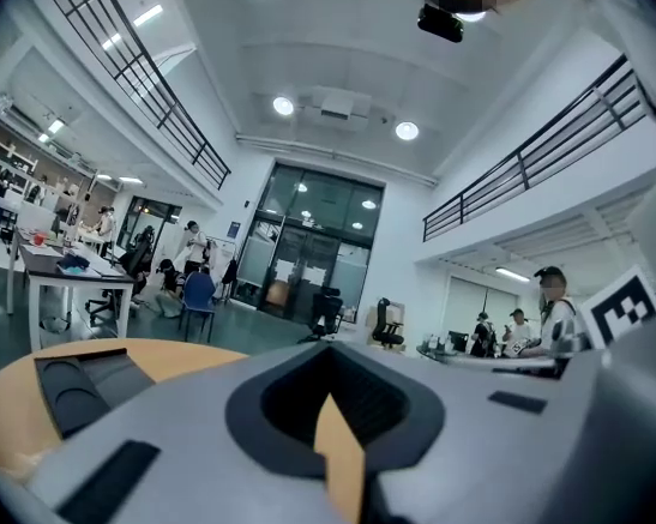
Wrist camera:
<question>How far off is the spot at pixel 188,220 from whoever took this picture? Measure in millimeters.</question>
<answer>approx. 4008 mm</answer>
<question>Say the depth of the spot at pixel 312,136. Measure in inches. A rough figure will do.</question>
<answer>approx. 164 in</answer>
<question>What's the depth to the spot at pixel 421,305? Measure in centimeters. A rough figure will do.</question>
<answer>approx. 406 cm</answer>
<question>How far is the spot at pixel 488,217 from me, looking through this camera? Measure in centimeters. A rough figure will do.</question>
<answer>approx. 216 cm</answer>
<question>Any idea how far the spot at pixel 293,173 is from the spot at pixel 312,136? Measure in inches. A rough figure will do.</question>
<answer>approx. 45 in</answer>
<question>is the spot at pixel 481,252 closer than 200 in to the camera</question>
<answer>yes</answer>
